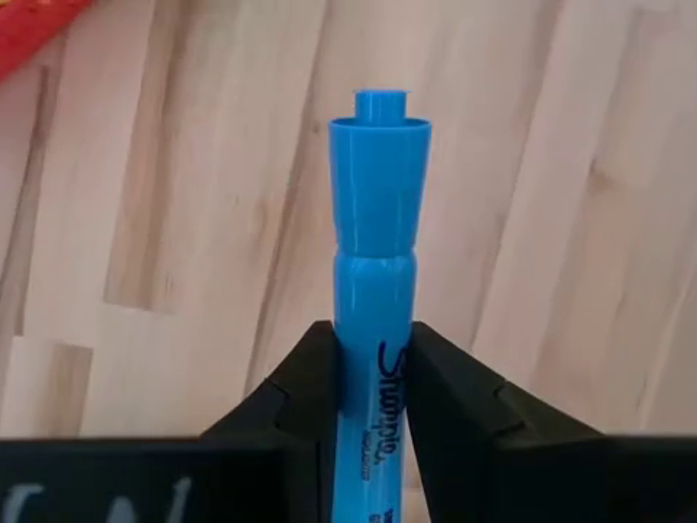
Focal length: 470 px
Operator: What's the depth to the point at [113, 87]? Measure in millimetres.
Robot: 261 mm
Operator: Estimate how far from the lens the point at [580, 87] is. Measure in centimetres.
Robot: 30.2 cm
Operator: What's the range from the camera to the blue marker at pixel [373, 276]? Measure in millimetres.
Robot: 86 mm
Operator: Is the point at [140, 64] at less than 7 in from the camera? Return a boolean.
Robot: false
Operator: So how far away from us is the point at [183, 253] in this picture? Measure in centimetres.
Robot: 27.8 cm
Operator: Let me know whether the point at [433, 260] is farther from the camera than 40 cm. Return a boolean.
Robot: false
